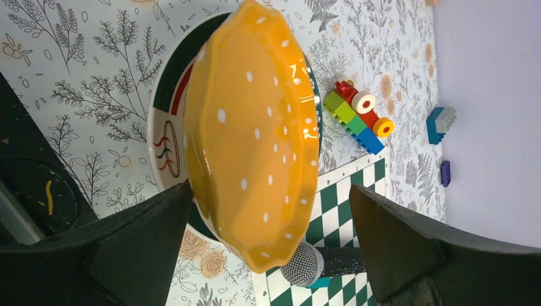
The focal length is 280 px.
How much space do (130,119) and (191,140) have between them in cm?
10.4

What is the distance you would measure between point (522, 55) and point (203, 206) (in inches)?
26.36

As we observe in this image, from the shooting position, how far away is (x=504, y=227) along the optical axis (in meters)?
0.692

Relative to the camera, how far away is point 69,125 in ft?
0.625

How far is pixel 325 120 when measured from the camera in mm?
375

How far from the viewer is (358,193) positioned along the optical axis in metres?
0.133

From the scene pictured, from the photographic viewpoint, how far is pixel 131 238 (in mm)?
88

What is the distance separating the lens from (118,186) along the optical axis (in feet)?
0.706

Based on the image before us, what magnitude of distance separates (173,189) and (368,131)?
319mm

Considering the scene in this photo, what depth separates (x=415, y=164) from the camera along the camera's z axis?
0.598 meters

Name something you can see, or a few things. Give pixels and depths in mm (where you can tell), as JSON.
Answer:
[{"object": "plate", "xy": [252, 133]}, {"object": "red-and-white patterned dish", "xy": [166, 140], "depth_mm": 177}]

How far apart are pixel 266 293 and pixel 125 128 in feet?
0.820

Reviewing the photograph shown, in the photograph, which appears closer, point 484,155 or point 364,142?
point 364,142

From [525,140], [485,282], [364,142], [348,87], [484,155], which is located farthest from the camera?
[484,155]

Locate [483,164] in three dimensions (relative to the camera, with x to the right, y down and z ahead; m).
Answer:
(0.513, 0.020, 0.658)

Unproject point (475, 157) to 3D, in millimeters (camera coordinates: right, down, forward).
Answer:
(498, 5, 663)

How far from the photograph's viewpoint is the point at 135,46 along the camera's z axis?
0.213 meters

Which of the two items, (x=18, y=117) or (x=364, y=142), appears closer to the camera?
(x=18, y=117)
